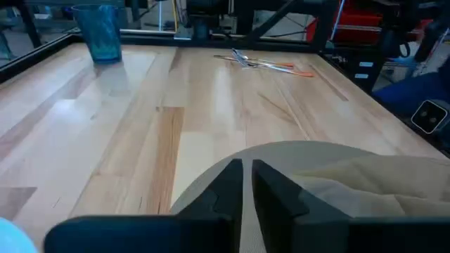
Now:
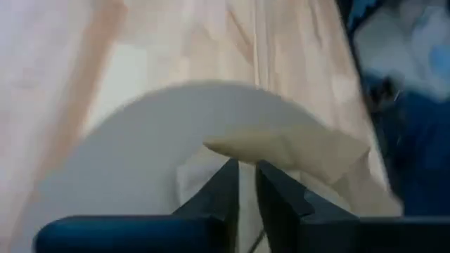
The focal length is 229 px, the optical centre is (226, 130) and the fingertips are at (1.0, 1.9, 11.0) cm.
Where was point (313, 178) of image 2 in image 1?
[410, 199]
